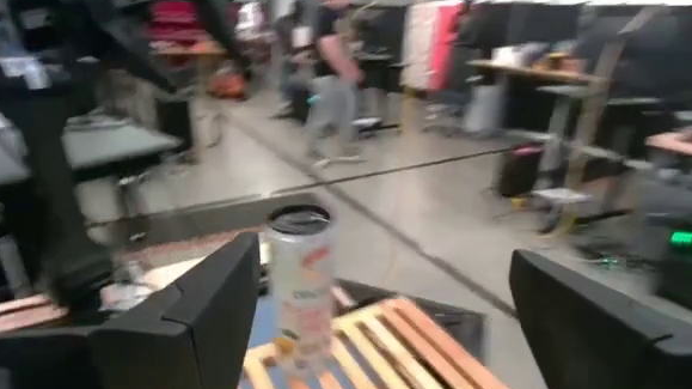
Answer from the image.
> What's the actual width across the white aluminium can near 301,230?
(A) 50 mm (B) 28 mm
A
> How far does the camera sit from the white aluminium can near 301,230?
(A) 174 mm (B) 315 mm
B
